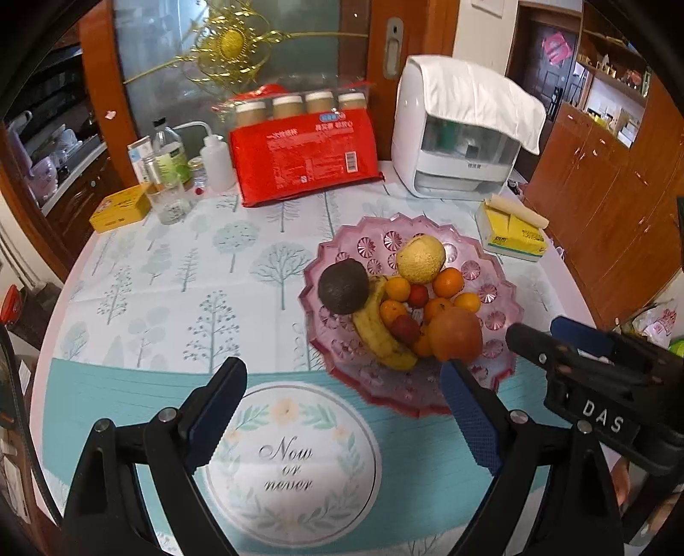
(1) Less than 500 mm from the camera: is that where the spot at (298, 410) is? Reply YES or NO.
Solution: YES
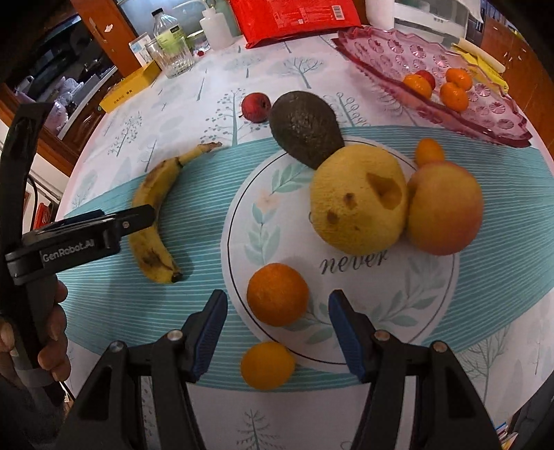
(2) Less than 40 mm from the camera: is that where the spot at (360, 336) is? Reply YES or NO.
Solution: NO
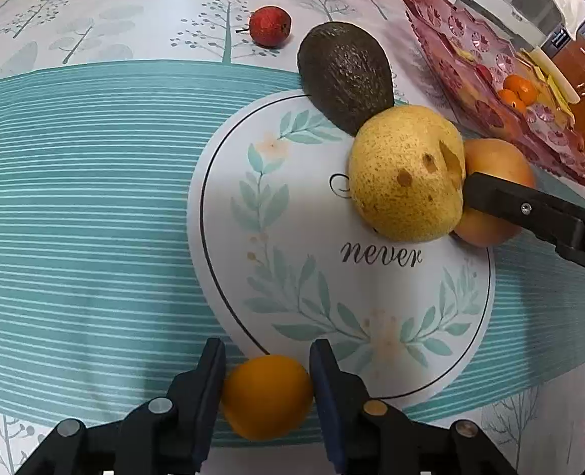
(3) Less than 100 mm from the camera: is that where the spot at (208, 7) is? Reply YES or NO.
Solution: NO
